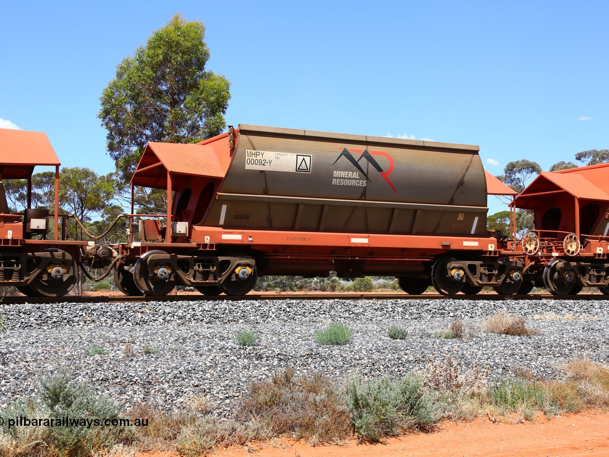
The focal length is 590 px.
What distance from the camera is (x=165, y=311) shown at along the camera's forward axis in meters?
10.6

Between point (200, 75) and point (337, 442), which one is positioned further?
point (200, 75)

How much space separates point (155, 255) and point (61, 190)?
2030cm

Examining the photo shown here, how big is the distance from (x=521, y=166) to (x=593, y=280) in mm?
38082

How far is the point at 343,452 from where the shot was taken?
5256mm

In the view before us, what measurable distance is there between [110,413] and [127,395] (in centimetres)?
69

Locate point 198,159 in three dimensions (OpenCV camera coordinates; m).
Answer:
(-2.40, -1.55, 13.47)

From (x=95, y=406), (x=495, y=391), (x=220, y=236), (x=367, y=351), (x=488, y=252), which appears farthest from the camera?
(x=488, y=252)

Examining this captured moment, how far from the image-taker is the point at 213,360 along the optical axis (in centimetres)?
714

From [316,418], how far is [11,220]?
8.87 meters

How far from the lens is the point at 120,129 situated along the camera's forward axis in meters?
25.2

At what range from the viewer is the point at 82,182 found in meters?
31.0

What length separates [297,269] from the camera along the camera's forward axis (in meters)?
14.4

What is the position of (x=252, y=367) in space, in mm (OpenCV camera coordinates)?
(-617, 1630, 6977)

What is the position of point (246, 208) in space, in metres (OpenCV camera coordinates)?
(-1.33, -0.46, 13.54)

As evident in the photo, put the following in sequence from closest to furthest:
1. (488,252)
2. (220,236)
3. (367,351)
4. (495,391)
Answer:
(495,391) → (367,351) → (220,236) → (488,252)

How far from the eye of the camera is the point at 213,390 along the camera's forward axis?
20.2ft

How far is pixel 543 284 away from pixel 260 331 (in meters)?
11.1

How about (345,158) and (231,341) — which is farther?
(345,158)

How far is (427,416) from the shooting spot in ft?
19.4

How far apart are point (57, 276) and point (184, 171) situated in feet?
11.1

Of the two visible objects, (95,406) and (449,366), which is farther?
(449,366)

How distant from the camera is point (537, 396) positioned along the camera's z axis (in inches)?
255
